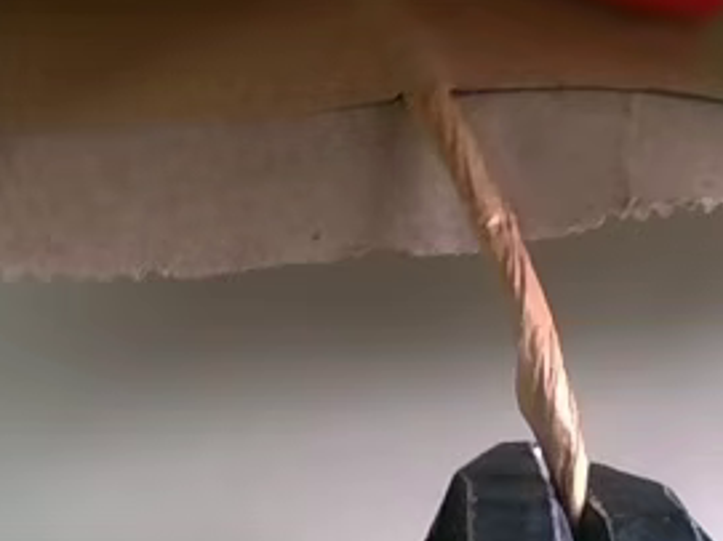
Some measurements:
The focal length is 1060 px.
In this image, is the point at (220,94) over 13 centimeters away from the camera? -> No.
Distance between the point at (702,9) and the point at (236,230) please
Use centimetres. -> 6.1 centimeters.
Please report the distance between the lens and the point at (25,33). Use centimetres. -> 10.1 centimeters.
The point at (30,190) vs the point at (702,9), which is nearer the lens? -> The point at (30,190).
